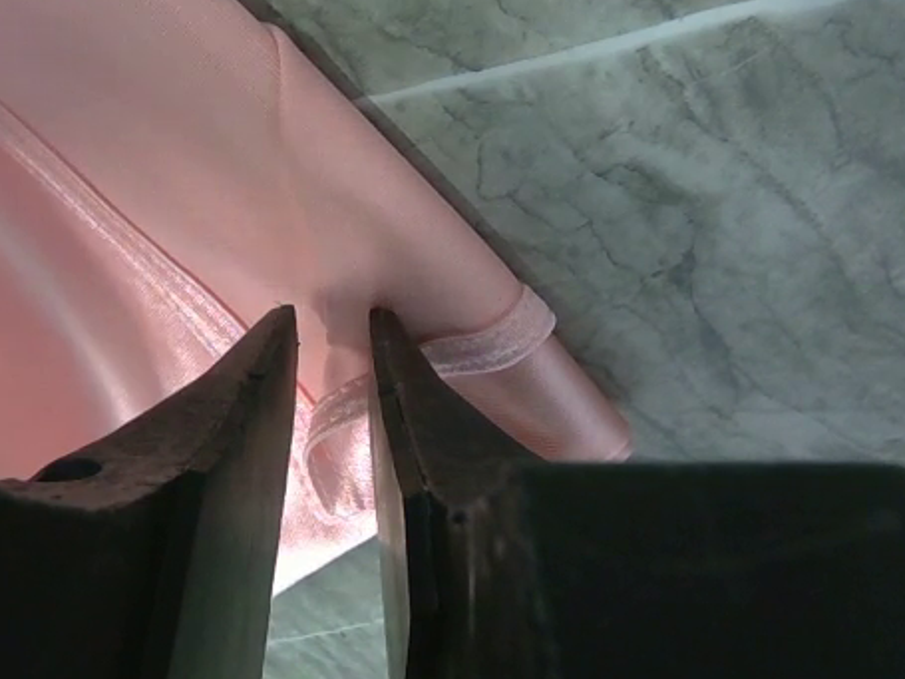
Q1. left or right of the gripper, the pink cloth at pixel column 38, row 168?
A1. left

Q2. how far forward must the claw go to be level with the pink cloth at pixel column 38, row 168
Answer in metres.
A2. 0.035 m

